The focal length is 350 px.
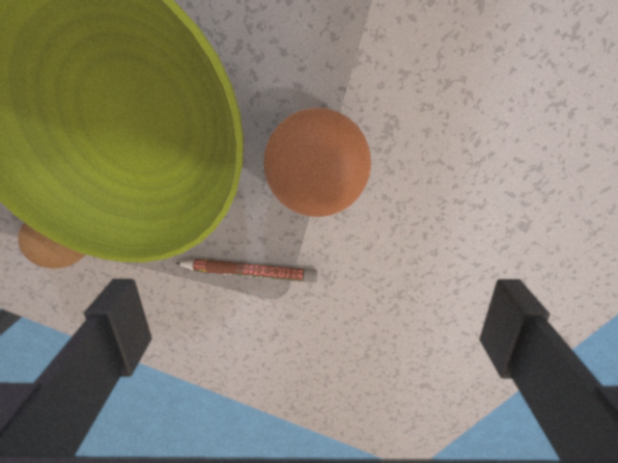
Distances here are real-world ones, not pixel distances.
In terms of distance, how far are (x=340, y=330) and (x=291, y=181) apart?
15.8 centimetres

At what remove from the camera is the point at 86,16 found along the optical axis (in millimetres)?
178

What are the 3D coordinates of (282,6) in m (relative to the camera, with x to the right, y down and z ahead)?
(-0.014, -0.115, 0.179)

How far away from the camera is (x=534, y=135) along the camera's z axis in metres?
0.20

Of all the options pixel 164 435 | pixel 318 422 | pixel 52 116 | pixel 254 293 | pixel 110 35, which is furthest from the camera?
pixel 164 435

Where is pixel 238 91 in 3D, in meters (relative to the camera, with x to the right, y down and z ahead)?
(-0.040, -0.080, 0.200)

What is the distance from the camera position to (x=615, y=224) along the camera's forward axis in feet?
0.73

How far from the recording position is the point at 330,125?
0.16m

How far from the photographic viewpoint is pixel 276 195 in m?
0.18

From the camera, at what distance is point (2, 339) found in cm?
167.4

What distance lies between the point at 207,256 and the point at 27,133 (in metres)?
0.13

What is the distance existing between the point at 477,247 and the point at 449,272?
0.03 metres

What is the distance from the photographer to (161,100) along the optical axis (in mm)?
202

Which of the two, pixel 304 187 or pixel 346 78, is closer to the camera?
pixel 304 187

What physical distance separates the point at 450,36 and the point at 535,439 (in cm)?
216.6

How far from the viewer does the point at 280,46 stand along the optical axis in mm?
188

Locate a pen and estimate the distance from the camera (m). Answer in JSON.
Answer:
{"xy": [251, 270], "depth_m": 0.247}

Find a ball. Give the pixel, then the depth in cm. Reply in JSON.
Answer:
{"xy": [317, 162], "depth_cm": 15.9}

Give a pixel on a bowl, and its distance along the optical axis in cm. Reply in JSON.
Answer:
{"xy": [115, 126], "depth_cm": 21.1}

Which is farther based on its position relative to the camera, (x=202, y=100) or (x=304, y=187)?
(x=202, y=100)
